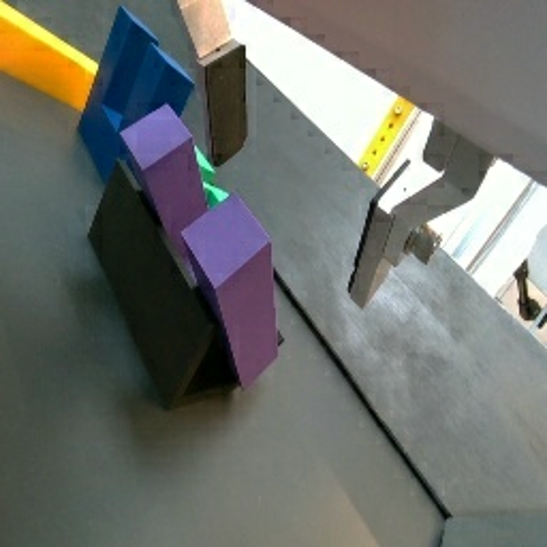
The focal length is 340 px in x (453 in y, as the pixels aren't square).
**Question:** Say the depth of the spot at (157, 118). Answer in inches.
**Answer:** About 7 inches.

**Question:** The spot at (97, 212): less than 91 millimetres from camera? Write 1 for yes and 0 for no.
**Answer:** 0

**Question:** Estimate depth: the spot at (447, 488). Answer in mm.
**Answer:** 312 millimetres, roughly.

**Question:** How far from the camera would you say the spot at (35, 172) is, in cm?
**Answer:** It's 24 centimetres away.

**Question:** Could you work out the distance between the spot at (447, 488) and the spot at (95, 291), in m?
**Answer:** It's about 0.33 metres.

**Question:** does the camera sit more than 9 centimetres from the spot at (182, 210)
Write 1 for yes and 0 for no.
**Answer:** 1

